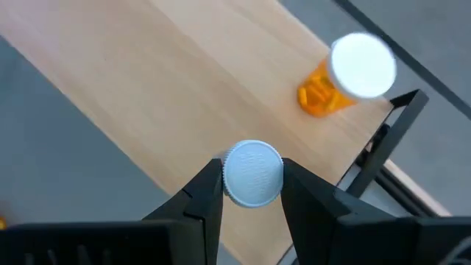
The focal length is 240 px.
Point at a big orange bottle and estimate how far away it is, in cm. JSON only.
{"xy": [352, 77], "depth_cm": 14.8}
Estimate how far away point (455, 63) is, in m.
1.46
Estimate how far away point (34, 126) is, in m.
0.32
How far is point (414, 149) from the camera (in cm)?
130.7
